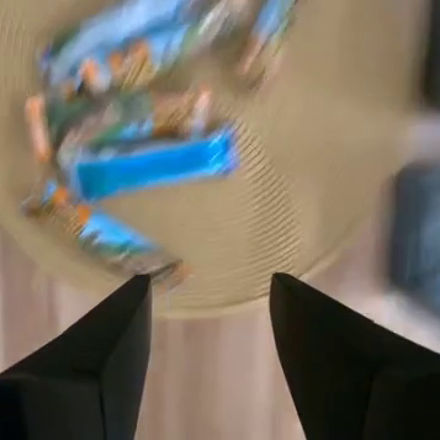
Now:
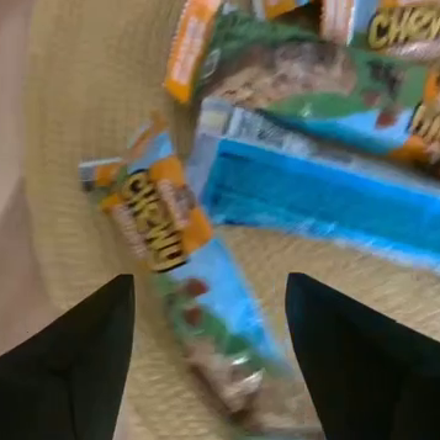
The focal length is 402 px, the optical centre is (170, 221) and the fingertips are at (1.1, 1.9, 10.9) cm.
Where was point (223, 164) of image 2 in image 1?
[83, 174]
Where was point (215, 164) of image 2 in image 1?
[79, 176]
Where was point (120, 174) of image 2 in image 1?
[38, 204]
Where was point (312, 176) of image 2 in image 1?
[120, 164]
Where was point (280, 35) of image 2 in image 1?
[76, 108]
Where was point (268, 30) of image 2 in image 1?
[69, 109]
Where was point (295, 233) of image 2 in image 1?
[129, 192]
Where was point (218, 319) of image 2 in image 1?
[109, 243]
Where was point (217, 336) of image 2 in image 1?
[112, 250]
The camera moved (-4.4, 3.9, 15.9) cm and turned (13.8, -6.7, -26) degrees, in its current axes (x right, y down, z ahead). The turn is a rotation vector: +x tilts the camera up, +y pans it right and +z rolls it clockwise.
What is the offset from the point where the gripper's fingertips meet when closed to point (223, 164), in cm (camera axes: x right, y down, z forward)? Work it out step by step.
In image 1: (83, 174)
Lens distortion: small
Without the rotation = (83, 174) rotated by (-13.8, 6.7, 26) degrees = (138, 246)
Disparity in x = 138 - 223 = -85 px
Pixels from centre = 138 - 170 = -32 px
Depth = (focal length × move right - pixels from centre × move ahead) / disparity = (402 × (-4.4) - (-32) × 15.9) / (-85) = (-1768.8 - (-508.8)) / (-85) = -1260 / (-85) = 14.8 cm
Right of the camera = (x - centre x) × depth / focal length = (223 - 170) × 14.8 / 402 = 2.0 cm
Down from the camera = (y - centre y) × depth / focal length = (164 - 221) × 14.8 / 402 = -2.1 cm
From the fingertips = (right, down, depth) - fingertips = (2.0, -2.1, 14.8) - (1.1, 1.9, 10.9) = (0.9, -4.0, 3.9) cm
Between the fingers? no
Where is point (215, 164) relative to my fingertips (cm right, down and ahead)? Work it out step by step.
In image 1: (79, 176)
Lens distortion: small
Without the rotation = (79, 176) rotated by (-13.8, 6.7, 26) degrees = (133, 246)
Disparity in x = 133 - 215 = -82 px
Pixels from centre = 133 - 170 = -37 px
Depth = (focal length × move right - pixels from centre × move ahead) / disparity = (402 × (-4.4) - (-37) × 15.9) / (-82) = (-1768.8 - (-588.3)) / (-82) = -1180.5 / (-82) = 14.4 cm
Right of the camera = (x - centre x) × depth / focal length = (215 - 170) × 14.4 / 402 = 1.6 cm
Down from the camera = (y - centre y) × depth / focal length = (164 - 221) × 14.4 / 402 = -2.0 cm
From the fingertips = (right, down, depth) - fingertips = (1.6, -2.0, 14.4) - (1.1, 1.9, 10.9) = (0.5, -3.9, 3.5) cm
Between the fingers? no
